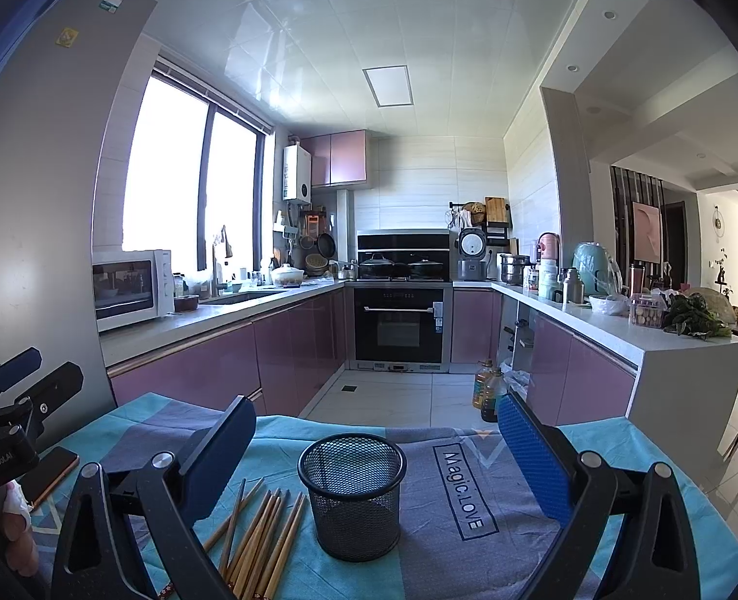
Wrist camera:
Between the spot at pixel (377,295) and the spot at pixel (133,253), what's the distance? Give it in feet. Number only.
6.2

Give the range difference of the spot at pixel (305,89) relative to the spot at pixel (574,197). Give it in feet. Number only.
1.1

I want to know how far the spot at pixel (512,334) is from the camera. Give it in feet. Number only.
5.8

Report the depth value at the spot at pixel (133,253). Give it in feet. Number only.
2.4

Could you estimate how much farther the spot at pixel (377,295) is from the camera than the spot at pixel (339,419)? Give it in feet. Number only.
2.3

